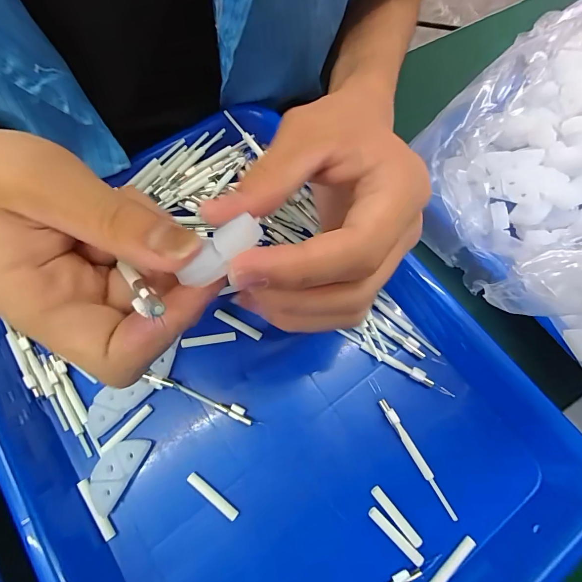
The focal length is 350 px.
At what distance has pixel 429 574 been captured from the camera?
17.7 centimetres

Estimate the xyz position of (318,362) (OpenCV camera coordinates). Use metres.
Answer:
(0.018, 0.046, 0.221)

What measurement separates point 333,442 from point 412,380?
0.061 meters

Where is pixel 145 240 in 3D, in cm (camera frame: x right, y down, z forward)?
(-4.9, -1.7, 11.8)

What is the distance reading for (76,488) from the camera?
7.58 inches

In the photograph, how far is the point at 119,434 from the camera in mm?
201

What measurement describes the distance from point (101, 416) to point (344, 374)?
0.144 metres

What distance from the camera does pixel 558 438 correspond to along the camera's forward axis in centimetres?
18.3

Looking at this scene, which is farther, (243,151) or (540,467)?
(243,151)

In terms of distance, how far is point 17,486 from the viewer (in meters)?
0.173

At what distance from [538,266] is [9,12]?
25.6 centimetres

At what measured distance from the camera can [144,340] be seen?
0.120m

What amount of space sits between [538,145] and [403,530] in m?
0.268

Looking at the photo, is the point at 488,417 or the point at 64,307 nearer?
the point at 64,307

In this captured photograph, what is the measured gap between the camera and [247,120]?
25.2cm

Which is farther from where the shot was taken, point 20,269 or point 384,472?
point 384,472

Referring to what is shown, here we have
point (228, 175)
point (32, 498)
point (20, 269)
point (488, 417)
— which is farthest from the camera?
point (228, 175)

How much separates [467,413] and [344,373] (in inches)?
2.94

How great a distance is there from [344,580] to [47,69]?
0.299 meters

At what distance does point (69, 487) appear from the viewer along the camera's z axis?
191 millimetres

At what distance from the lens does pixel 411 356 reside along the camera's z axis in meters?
0.219

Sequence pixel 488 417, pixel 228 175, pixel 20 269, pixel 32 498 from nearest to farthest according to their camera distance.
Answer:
1. pixel 20 269
2. pixel 32 498
3. pixel 488 417
4. pixel 228 175

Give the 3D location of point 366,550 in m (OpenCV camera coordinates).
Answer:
(0.039, 0.135, 0.180)
